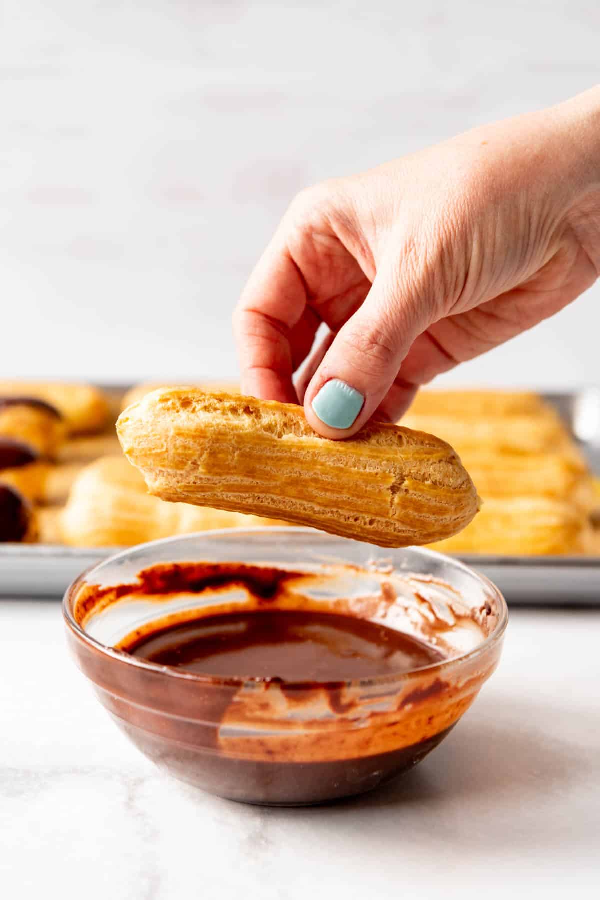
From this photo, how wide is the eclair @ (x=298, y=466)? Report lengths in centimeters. About 3.7 cm across.
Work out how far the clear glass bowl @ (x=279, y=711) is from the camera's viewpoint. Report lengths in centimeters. Approximately 48.5 cm.
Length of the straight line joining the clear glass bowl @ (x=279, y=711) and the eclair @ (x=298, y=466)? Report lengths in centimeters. My estimate is 8.5 cm.
